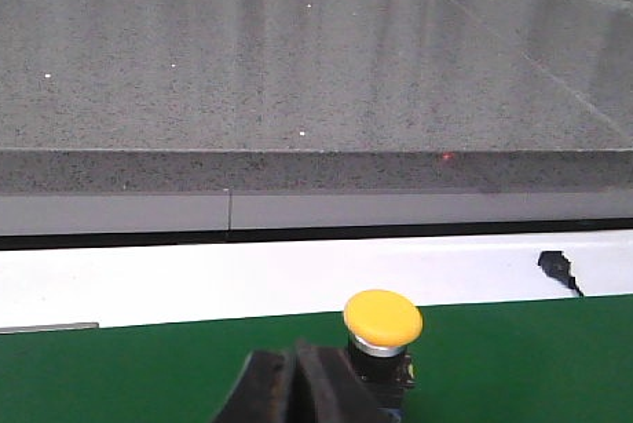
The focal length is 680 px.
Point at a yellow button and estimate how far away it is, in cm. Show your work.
Pixel: (381, 317)
Edge pixels: (344, 318), (421, 318)
Span in pixels = 421 - 344 = 77 px
True span ≈ 3.8 cm
Distance = focal length · true span / span in pixels = 680 · 3.8 / 77 = 33.6 cm
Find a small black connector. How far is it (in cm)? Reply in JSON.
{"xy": [553, 262], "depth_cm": 61.8}
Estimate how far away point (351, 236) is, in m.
0.65
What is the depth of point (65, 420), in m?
0.35
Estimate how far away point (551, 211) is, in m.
0.66
